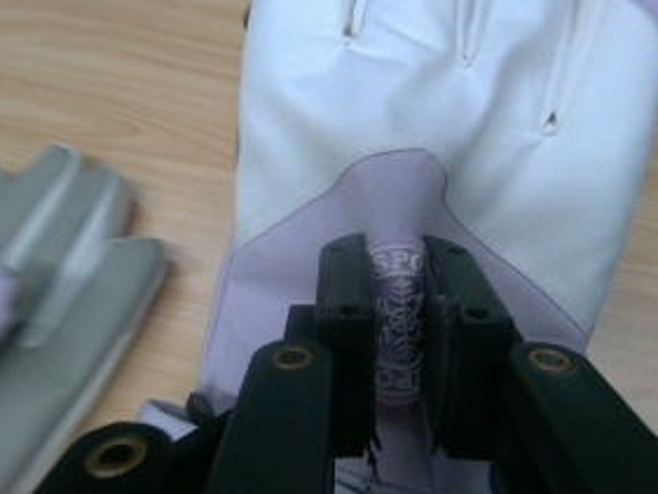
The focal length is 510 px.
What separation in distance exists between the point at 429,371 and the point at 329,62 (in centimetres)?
7.6

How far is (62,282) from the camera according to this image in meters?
0.20

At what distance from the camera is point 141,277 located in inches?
7.95

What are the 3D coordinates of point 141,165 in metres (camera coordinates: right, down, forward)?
(-0.093, -0.041, 0.256)

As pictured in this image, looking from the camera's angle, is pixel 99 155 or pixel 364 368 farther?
pixel 99 155

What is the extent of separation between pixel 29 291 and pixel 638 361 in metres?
0.23

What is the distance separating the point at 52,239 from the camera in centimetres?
21.2

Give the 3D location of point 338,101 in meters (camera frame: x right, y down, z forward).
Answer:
(0.002, -0.033, 0.117)

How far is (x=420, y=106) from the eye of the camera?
0.11m

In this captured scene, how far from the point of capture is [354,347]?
0.251ft

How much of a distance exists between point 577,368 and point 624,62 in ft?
0.31

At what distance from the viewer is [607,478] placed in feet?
0.16

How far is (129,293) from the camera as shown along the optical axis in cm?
19.8

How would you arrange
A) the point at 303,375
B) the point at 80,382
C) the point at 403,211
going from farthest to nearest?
1. the point at 80,382
2. the point at 403,211
3. the point at 303,375

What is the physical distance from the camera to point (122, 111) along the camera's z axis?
27.7cm

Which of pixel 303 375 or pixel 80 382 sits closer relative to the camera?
pixel 303 375

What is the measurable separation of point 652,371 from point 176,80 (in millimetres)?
266
